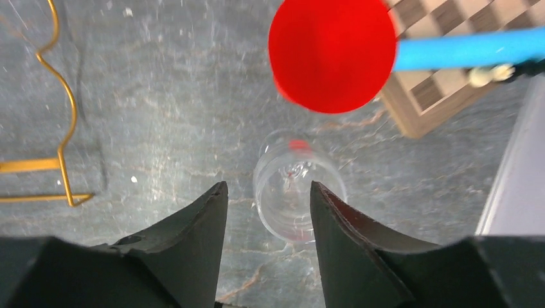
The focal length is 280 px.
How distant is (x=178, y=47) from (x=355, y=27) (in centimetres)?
22.9

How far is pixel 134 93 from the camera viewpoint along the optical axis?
0.339m

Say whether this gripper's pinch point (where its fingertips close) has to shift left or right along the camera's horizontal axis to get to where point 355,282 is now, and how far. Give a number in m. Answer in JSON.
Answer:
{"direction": "right", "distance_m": 0.022}

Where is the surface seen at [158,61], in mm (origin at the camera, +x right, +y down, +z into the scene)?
(-136, -113, 334)

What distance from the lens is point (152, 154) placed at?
0.353 meters

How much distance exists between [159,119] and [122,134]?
5.1cm

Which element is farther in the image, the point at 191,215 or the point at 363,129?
the point at 363,129

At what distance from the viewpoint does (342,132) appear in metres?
0.351

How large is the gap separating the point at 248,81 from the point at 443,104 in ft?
0.761

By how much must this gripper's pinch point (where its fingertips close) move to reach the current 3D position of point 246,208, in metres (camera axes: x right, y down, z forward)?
(-0.032, 0.054, 0.219)

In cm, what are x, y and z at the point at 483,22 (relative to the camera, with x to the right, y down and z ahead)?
(23.7, -14.8, 30.6)

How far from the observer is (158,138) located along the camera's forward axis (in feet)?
1.146

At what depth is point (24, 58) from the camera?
331mm

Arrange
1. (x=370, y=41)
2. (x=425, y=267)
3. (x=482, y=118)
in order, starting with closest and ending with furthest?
(x=425, y=267), (x=370, y=41), (x=482, y=118)

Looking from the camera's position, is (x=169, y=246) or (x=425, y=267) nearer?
(x=425, y=267)

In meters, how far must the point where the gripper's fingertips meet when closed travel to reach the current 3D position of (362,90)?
0.091

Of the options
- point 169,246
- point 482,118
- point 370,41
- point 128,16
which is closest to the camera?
point 169,246

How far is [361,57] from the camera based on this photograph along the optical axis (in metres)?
0.181

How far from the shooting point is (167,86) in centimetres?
33.9

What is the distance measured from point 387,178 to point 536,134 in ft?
0.659

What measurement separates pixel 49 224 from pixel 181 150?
207 millimetres

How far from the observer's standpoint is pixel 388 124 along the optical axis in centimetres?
34.9

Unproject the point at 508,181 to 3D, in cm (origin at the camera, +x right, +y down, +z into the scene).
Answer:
(31.4, 3.6, 36.4)

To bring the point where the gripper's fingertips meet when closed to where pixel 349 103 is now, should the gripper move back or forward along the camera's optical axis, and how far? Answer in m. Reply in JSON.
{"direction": "forward", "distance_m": 0.033}

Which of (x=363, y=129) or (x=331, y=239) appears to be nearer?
(x=331, y=239)

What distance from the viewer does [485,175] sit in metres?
0.362

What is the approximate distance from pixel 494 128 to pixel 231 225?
0.363 meters
